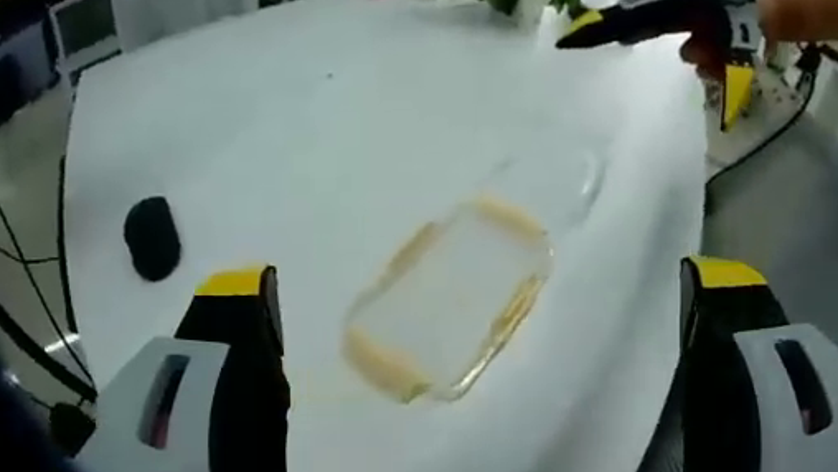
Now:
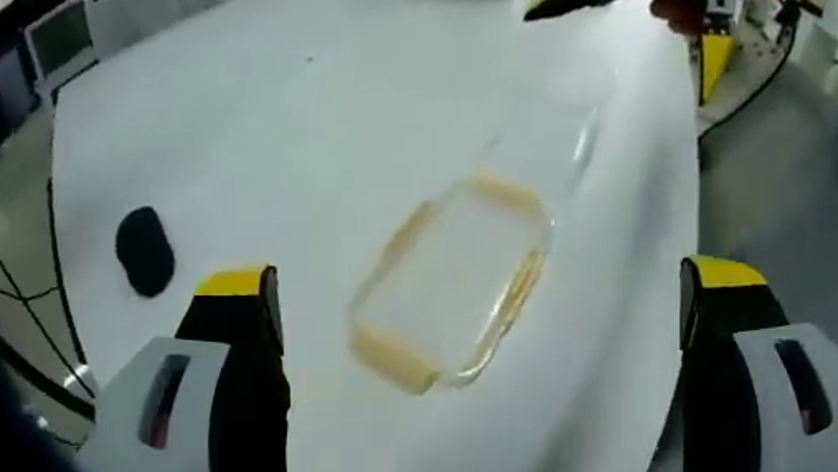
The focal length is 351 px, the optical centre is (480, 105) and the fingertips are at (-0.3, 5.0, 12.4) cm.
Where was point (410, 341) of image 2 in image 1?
[403, 352]
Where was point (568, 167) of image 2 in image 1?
[576, 199]
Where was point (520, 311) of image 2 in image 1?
[513, 333]
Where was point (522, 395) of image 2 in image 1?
[507, 413]
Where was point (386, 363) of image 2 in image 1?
[378, 372]
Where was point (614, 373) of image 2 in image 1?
[609, 396]
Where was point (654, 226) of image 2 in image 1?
[655, 264]
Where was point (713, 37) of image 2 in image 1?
[737, 68]
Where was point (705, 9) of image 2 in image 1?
[730, 44]
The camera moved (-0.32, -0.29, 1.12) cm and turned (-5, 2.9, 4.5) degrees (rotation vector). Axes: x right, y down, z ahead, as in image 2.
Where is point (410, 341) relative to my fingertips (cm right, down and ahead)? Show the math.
Match in image 1: (403, 352)
Lens distortion: too large to triangulate
Depth: about 20.0 cm
Right of the camera: about -4.9 cm
Down from the camera: about 16.4 cm
Offset = (right, down, depth) - fingertips = (-4.9, 16.4, 20.0) - (-0.3, 5.0, 12.4) = (-4.6, 11.4, 7.6) cm
Between the fingers? no
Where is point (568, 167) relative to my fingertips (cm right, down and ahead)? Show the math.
Match in image 1: (576, 199)
Lens distortion: small
With the camera's turn undone = (576, 199) rotated by (5, -2.9, -4.5) degrees = (561, 159)
Disparity in y = 159 - 167 = -8 px, too small to triangulate
Depth: about 36.6 cm
Right of the camera: about 9.5 cm
Down from the camera: about 6.7 cm
Offset = (right, down, depth) - fingertips = (9.5, 6.7, 36.6) - (-0.3, 5.0, 12.4) = (9.8, 1.7, 24.2) cm
Between the fingers? no
